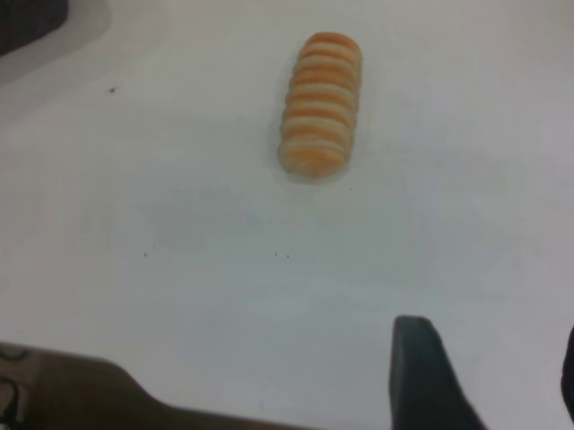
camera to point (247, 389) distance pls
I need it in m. Maybe 0.401 m.
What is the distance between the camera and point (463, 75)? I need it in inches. That's 20.9 in.
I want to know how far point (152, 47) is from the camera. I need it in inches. Approximately 21.4 in.
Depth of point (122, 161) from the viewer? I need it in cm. About 48.4 cm from the camera.
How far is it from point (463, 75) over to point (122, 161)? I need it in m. About 0.332 m.
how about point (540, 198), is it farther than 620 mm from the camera no
